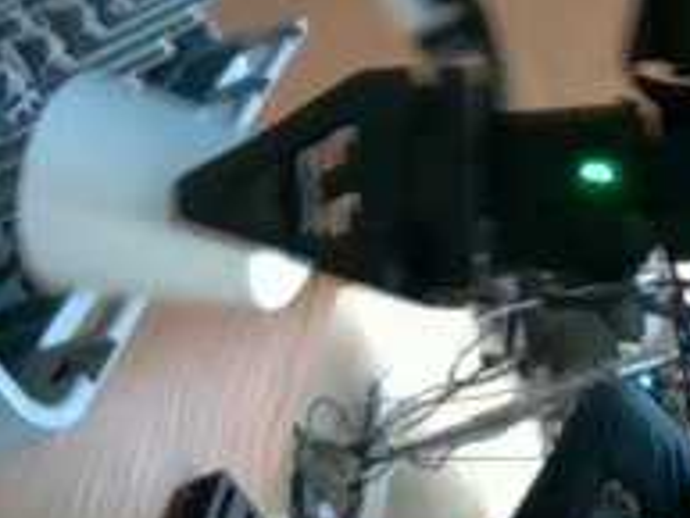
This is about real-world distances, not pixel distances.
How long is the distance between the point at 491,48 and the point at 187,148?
4.34 inches

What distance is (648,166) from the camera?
0.36 metres

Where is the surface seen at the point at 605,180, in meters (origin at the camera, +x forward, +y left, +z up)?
(0.364, -0.083, 0.025)

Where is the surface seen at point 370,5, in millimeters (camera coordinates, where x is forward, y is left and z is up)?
(880, -23, 181)

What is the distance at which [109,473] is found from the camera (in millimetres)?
613

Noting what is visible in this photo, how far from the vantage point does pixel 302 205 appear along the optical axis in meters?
0.38

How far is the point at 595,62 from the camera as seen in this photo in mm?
875

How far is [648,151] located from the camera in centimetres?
36.5

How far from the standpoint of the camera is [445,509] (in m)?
2.81

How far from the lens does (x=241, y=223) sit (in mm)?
388

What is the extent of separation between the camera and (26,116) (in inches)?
24.68

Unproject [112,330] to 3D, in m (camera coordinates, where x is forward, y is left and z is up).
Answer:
(0.494, 0.090, -0.030)

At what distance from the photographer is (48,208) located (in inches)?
16.53

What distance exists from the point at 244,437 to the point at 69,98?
360 millimetres
